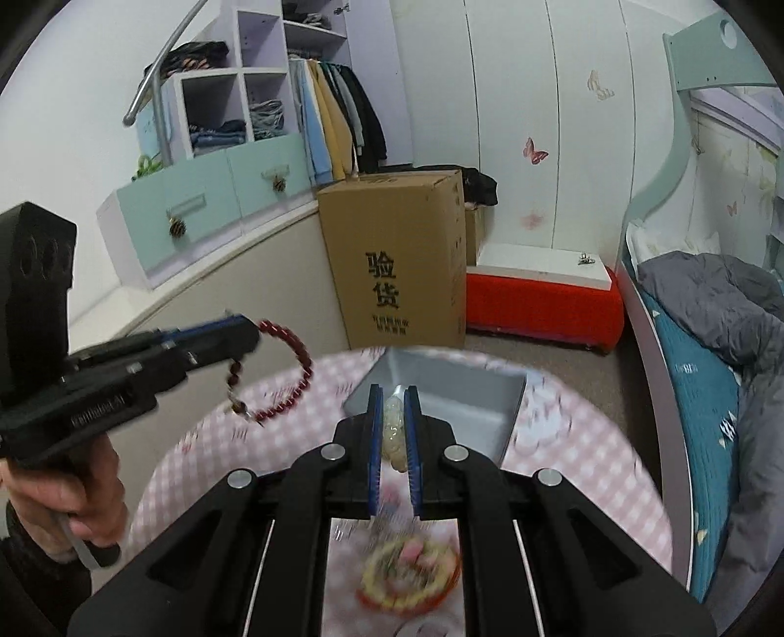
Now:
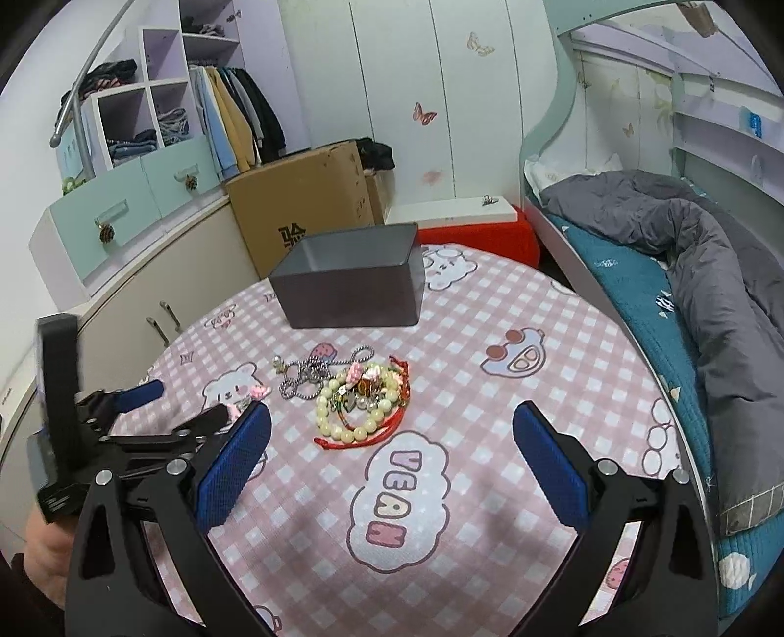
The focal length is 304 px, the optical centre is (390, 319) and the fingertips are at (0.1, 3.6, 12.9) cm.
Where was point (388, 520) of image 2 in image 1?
out of view
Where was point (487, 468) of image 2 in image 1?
out of view
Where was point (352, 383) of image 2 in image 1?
[406, 559]
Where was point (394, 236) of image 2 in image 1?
[497, 384]
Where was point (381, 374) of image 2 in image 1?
[436, 561]
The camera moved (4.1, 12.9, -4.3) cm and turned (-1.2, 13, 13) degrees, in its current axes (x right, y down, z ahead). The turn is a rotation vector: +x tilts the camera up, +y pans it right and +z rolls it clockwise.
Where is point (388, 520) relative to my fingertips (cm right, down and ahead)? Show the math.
Match in image 1: out of view, so can't triangulate
Depth ~ 15.3 cm
Right of the camera ~ -0.1 cm
Down from the camera ~ 12.0 cm
Offset = (right, down, depth) - fingertips = (-0.1, 12.0, 15.3) - (0.1, 3.6, 12.9) = (-0.2, 8.4, 2.4) cm
Between the fingers? no
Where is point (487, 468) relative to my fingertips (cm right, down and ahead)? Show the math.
Match in image 1: out of view, so can't triangulate
Depth ~ 16.9 cm
Right of the camera ~ 6.2 cm
Down from the camera ~ 9.4 cm
Offset = (right, down, depth) - fingertips = (6.2, 9.4, 16.9) - (0.1, 3.6, 12.9) = (6.1, 5.8, 4.0) cm
Between the fingers? no
